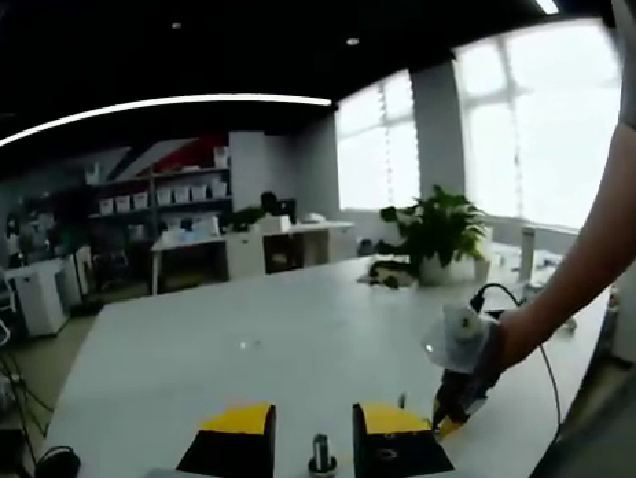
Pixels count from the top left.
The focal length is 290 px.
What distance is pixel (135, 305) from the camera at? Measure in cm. 93.5 centimeters
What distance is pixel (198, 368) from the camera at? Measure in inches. 20.8 inches
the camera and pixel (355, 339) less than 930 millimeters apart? yep
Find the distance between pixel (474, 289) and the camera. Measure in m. 0.943 meters
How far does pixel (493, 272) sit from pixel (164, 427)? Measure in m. 1.328 meters
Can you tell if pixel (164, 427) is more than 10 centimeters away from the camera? yep
